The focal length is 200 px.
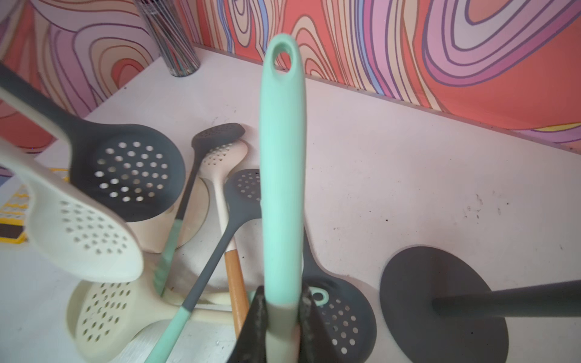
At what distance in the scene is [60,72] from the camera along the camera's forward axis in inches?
18.70

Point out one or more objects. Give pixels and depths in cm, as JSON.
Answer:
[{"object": "mint-green handle", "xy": [282, 156], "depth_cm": 6.3}]

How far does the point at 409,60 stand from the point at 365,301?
42.7 cm

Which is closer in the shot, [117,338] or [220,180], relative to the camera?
[117,338]

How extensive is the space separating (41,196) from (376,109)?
0.517 metres

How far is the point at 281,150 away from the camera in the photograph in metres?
0.062

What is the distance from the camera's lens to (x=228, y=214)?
292mm

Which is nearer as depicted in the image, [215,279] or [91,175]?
[91,175]

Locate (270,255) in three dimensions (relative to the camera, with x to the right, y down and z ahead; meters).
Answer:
(-0.004, 0.025, 0.073)

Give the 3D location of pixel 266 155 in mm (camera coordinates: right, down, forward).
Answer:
(-5, -8, 64)

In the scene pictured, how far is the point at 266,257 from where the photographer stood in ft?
0.245

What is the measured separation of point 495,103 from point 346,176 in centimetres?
31.8

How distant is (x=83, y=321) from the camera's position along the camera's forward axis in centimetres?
23.8

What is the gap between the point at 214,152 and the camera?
353 millimetres

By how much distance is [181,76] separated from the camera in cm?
54.5

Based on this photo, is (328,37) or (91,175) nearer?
(91,175)

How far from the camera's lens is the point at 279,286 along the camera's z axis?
0.247 feet

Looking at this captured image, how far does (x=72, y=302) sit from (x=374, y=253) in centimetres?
40.3
